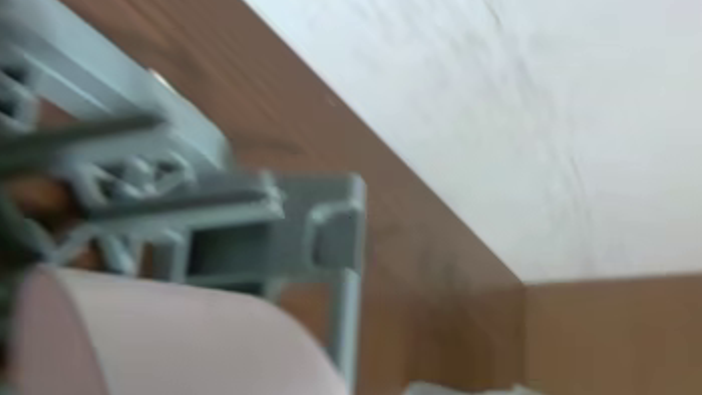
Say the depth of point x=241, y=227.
It's 11.9 inches away.
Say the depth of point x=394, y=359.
It's 22.3 inches away.
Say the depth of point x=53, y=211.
It's 10.1 inches away.
